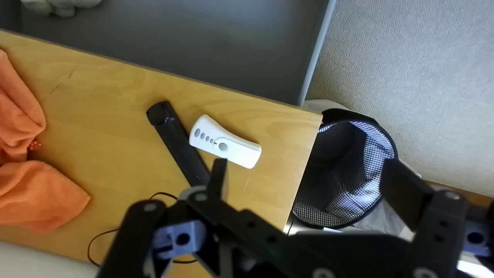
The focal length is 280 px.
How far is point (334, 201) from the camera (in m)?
1.049
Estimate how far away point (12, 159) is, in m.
0.560
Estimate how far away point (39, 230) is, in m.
0.620
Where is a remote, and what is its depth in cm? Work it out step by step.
Position in the image: (210, 137)
Edges: (192, 127), (258, 159)
Apparent size = √((258 − 192)² + (159 − 127)²) = 73 px
Actual size ≈ 13.1 cm
Distance = focal length × actual size ÷ apparent size = 280 × 13.1 ÷ 73 = 50.2 cm
